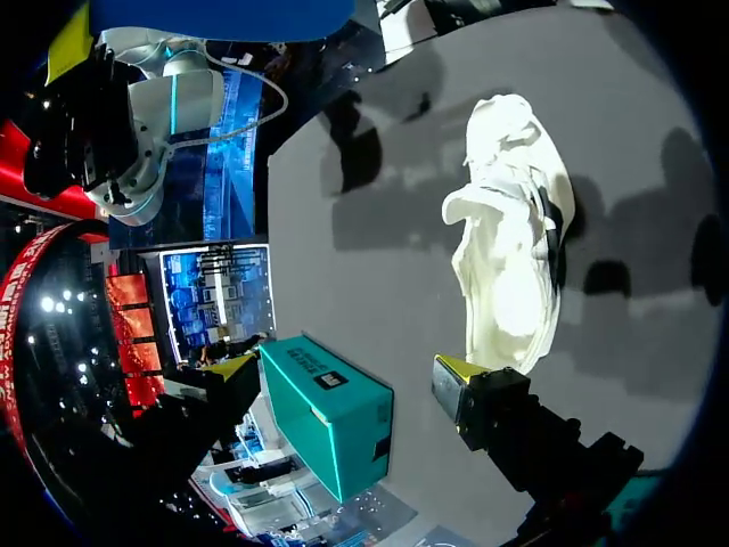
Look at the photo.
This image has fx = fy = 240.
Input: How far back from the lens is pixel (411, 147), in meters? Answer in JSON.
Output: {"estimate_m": 0.323}
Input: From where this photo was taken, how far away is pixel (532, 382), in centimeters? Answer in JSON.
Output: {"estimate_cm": 20.9}
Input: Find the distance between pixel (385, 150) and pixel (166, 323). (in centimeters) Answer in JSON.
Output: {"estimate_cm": 647.9}
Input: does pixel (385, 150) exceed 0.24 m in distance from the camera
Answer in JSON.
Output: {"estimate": true}
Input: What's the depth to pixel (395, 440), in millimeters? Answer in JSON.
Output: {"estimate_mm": 412}
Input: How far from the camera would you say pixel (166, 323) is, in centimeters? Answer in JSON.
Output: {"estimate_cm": 455.2}
